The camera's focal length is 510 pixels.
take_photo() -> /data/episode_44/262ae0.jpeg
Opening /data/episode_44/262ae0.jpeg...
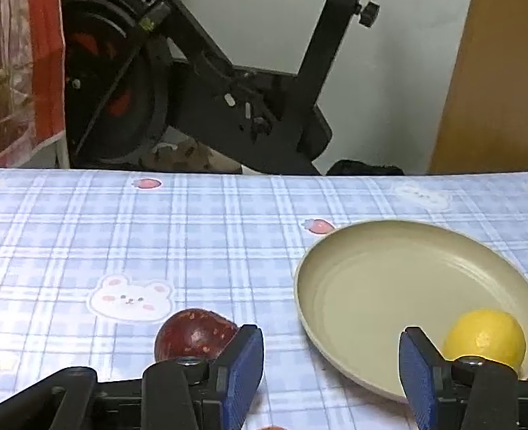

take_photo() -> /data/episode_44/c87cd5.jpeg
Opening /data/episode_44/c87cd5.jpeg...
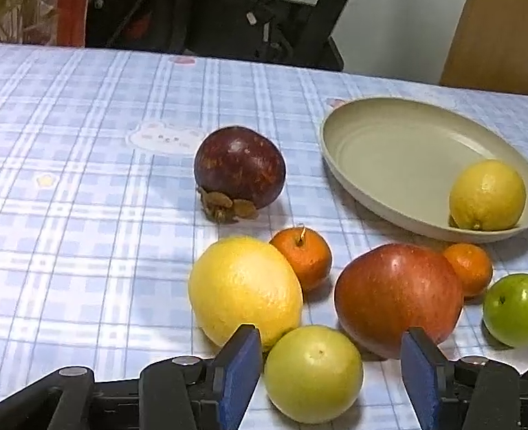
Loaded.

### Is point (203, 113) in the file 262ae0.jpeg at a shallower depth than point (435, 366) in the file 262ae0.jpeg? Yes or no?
No

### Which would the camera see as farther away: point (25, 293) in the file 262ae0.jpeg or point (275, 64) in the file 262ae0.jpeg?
Comparing point (25, 293) in the file 262ae0.jpeg with point (275, 64) in the file 262ae0.jpeg, the object at greater depth is point (275, 64) in the file 262ae0.jpeg.

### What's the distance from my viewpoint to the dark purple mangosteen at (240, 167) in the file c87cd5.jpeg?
The dark purple mangosteen at (240, 167) in the file c87cd5.jpeg has a depth from the camera of 31.3 centimeters.

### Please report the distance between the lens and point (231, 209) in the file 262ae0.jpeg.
As far as I can tell, point (231, 209) in the file 262ae0.jpeg is 48.8 centimeters from the camera.

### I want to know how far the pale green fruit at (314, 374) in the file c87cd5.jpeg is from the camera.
In camera coordinates, the pale green fruit at (314, 374) in the file c87cd5.jpeg has a depth of 21.5 centimeters.

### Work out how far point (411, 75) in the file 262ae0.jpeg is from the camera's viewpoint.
The camera sees point (411, 75) in the file 262ae0.jpeg at a depth of 127.3 centimeters.

